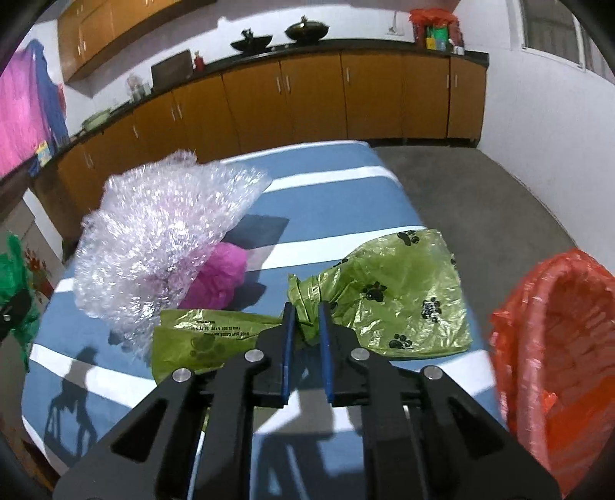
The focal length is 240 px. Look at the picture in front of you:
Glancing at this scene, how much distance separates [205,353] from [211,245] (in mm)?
80

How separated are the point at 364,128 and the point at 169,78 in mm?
1738

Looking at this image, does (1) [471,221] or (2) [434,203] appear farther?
(2) [434,203]

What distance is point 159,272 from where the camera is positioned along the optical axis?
129mm

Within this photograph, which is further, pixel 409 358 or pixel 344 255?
pixel 344 255

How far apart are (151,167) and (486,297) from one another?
942 millimetres

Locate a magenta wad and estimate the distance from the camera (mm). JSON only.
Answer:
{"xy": [221, 277], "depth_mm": 161}

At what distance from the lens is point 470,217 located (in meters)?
0.94

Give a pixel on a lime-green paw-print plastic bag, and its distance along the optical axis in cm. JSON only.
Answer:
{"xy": [396, 292], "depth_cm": 14.0}

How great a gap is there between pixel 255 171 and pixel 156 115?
1.72 m

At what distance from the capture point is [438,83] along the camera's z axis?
1.16 metres

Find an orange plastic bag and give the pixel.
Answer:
(557, 346)

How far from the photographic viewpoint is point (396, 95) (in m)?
1.26

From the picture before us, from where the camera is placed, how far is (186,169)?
192mm

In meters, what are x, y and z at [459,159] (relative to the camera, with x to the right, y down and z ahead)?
(1.087, -0.663, 1.366)

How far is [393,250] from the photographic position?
153 millimetres

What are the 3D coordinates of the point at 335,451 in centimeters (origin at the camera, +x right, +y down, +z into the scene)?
(1.5, 10.8, 9.4)

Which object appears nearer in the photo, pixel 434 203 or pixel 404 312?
pixel 404 312

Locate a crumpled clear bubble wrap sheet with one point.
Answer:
(162, 239)

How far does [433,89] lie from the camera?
1197 mm

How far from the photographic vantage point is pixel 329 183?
28.5cm
